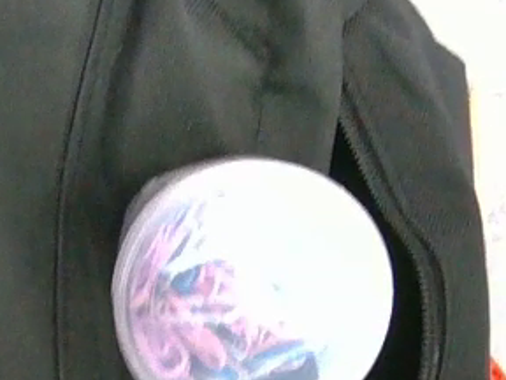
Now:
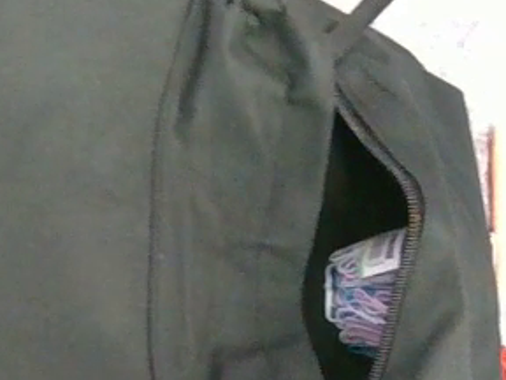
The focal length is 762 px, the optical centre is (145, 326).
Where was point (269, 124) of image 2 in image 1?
[242, 119]
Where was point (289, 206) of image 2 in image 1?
hidden
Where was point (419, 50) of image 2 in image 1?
out of view
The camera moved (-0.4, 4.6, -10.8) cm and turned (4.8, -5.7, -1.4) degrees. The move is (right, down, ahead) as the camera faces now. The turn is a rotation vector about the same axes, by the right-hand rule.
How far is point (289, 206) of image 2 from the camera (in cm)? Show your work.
In image 1: hidden, so can't triangulate
Depth by eye ≈ 32.4 cm
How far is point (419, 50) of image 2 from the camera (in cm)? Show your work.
In image 1: out of view, so can't triangulate
Depth by eye ≈ 57.6 cm
